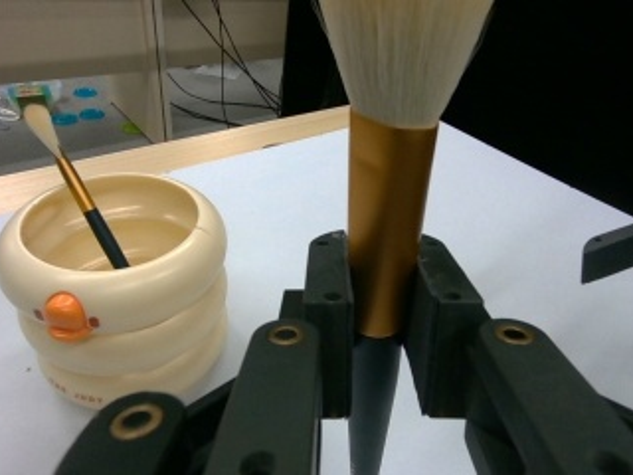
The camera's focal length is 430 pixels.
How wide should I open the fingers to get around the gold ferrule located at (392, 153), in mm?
14mm
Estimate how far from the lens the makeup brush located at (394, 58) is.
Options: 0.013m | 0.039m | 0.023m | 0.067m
0.067m
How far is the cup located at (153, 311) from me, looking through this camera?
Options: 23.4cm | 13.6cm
23.4cm
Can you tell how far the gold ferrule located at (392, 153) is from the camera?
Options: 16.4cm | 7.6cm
7.6cm
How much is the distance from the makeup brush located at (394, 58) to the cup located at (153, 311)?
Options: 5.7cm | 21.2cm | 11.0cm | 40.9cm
21.2cm
